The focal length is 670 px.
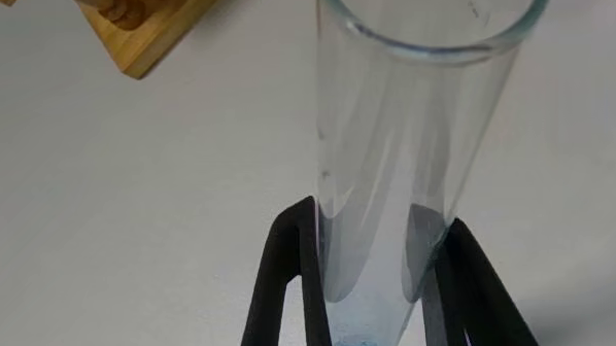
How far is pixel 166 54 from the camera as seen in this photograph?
1.090ft

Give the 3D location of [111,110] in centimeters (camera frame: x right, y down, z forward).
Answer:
(-9.9, -3.1, 34.1)

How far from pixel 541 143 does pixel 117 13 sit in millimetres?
197

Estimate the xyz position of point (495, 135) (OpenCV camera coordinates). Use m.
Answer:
(0.070, -0.014, 0.249)

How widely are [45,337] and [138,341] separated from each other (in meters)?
0.060

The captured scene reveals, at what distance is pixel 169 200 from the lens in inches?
12.30

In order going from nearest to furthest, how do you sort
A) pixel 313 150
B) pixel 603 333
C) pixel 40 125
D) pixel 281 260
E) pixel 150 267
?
pixel 281 260 → pixel 603 333 → pixel 313 150 → pixel 150 267 → pixel 40 125

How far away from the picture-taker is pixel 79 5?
351 millimetres

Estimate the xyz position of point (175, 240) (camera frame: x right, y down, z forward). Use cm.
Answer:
(-6.1, 3.1, 30.6)

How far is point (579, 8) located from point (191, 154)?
174 millimetres

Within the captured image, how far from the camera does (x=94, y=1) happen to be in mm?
302

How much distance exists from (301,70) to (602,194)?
0.441 ft

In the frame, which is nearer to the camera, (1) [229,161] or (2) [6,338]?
(1) [229,161]

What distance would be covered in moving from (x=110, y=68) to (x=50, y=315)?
12.9 centimetres

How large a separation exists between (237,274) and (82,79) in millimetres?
144

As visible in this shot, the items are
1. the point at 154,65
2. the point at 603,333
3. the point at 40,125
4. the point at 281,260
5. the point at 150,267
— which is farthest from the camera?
the point at 40,125

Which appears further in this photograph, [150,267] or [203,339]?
[150,267]

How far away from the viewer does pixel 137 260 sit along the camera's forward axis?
313mm

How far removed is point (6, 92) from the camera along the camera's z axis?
0.382 metres

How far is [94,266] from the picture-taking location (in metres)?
0.325

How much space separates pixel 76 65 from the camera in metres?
0.360

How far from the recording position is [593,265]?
0.223 metres

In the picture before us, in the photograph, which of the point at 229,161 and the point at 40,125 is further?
the point at 40,125
